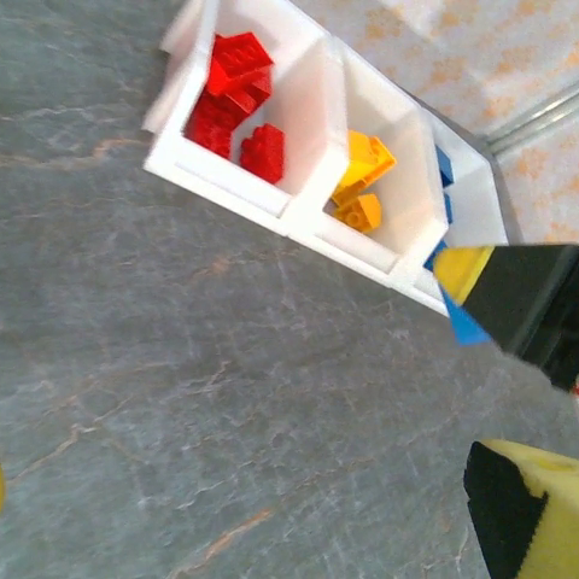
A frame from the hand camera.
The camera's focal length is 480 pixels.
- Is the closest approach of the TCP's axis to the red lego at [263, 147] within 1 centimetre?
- No.
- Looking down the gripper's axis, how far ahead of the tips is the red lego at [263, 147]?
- 31.2 centimetres.
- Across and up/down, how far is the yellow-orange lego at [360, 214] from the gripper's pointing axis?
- Right by 11.5 centimetres and down by 5.1 centimetres.
